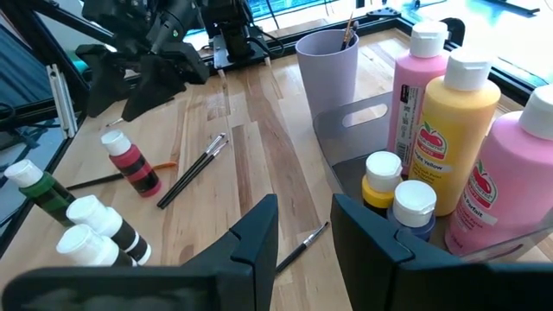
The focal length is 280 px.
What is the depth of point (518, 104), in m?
0.387
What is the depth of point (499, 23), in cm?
231.4
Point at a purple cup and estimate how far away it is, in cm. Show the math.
Pixel: (327, 63)
Opposite edges: (303, 78), (356, 65)
Apparent size = sqrt((356 - 303)**2 + (78 - 65)**2) = 55 px
True size ~ 6.9 cm
Depth = focal length * true size / apparent size = 280 * 6.9 / 55 = 35.1 cm
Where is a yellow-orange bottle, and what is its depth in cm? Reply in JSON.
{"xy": [461, 95], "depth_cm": 20.0}
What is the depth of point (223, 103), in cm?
53.7
